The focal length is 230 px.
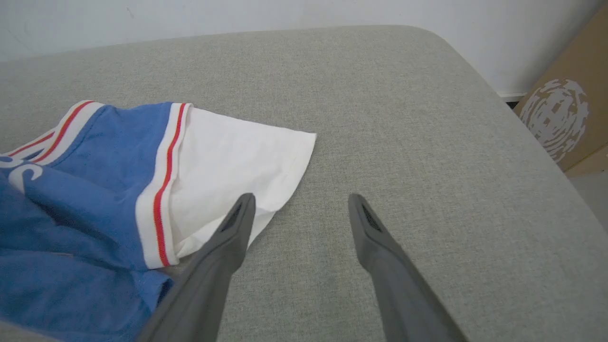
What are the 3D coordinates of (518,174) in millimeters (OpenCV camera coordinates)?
(205, 3, 215)

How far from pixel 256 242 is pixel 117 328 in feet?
0.31

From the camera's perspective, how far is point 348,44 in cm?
33.2

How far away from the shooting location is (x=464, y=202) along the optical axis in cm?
19.5

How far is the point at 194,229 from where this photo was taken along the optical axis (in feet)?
0.56

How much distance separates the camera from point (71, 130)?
214 millimetres

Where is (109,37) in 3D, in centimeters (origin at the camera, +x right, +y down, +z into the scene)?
(-41.4, -28.6, 48.1)

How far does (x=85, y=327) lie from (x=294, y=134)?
19.8 centimetres

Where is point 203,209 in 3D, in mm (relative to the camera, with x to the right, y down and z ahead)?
(-74, 29, 175)

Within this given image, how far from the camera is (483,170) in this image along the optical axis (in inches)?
8.40

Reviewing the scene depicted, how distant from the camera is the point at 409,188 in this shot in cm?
19.8

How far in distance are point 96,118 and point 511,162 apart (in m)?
0.40

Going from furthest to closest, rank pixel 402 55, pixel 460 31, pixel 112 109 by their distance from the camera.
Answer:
pixel 460 31 > pixel 402 55 > pixel 112 109

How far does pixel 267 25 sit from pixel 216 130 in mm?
390

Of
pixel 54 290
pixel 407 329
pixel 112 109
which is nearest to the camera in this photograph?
pixel 407 329

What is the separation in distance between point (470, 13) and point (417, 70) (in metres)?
0.39

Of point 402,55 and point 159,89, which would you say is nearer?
point 159,89

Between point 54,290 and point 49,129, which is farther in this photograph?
point 49,129

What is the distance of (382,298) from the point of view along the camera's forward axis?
2.82 inches

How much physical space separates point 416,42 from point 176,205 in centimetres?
38.9

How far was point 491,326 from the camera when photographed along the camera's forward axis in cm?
15.0

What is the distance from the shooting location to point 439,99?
10.52 inches

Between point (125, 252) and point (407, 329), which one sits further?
point (125, 252)
